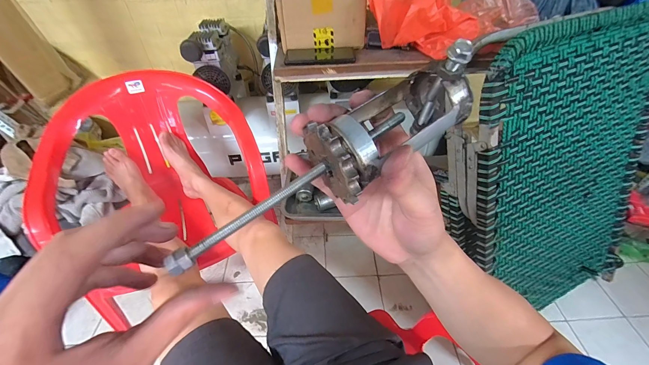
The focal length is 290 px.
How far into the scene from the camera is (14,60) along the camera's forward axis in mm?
838

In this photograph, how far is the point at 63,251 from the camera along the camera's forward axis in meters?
0.12

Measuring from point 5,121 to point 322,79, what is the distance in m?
1.18

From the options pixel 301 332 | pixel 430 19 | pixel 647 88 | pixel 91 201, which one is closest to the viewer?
pixel 301 332

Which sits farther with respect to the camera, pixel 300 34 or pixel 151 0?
pixel 151 0

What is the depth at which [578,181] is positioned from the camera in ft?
2.47

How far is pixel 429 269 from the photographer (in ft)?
0.83

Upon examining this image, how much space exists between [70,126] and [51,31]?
0.63m

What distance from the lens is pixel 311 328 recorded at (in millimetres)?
486

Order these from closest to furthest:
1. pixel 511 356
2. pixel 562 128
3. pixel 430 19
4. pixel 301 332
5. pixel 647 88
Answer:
pixel 511 356 < pixel 301 332 < pixel 430 19 < pixel 562 128 < pixel 647 88

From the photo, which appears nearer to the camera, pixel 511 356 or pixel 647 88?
pixel 511 356

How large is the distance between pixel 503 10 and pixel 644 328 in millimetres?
1065

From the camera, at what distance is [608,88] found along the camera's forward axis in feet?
2.20

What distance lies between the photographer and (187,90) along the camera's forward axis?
33.80 inches

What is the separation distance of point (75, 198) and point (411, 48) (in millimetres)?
1133

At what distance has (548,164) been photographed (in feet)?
2.23

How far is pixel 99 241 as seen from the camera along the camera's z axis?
0.13 metres

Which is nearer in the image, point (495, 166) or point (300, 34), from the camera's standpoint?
point (495, 166)

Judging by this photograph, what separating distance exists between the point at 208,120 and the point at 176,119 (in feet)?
0.60

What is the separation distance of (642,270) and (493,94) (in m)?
1.10

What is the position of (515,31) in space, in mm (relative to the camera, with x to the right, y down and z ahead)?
(395, -314, 600)

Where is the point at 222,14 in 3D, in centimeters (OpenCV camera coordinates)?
(-39.0, -64.5, 110.7)

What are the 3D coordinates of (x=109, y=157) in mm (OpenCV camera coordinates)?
(-609, -70, 818)
